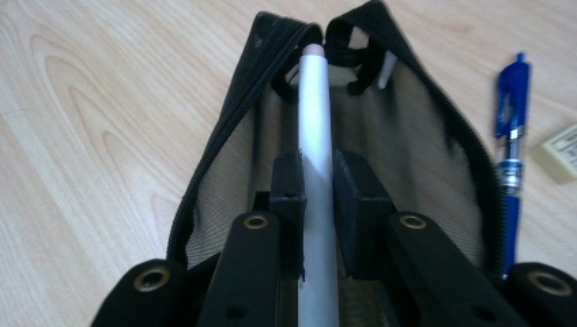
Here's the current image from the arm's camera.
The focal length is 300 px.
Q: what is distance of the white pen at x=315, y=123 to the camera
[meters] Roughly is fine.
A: 0.11 meters.
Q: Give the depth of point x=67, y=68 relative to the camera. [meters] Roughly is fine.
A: 0.21 meters.
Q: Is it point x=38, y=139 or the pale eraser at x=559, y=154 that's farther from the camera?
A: Point x=38, y=139.
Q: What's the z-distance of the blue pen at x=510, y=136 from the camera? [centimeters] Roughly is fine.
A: 16 centimeters.
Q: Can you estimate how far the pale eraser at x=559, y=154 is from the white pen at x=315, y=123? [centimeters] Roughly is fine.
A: 14 centimeters.
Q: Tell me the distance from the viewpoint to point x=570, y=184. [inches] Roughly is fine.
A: 6 inches.
